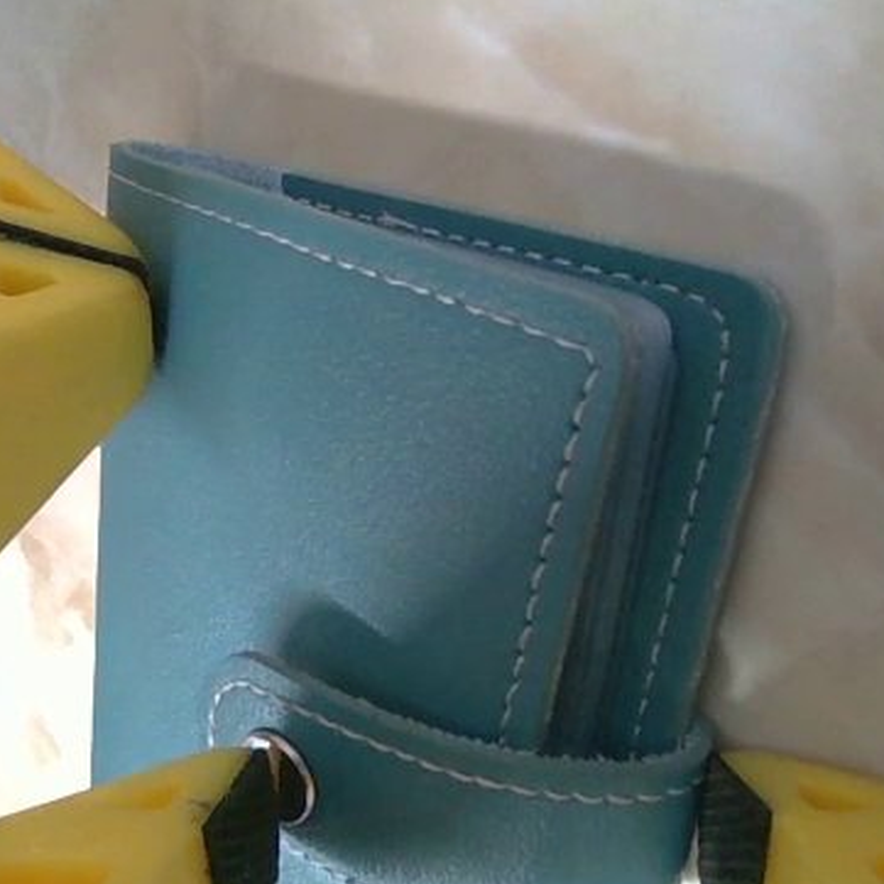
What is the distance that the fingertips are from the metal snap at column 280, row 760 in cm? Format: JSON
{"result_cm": 2.1}
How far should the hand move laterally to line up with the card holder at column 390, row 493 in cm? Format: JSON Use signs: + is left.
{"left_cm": 0.9}
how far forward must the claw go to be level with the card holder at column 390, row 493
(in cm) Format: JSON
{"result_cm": 0.6}
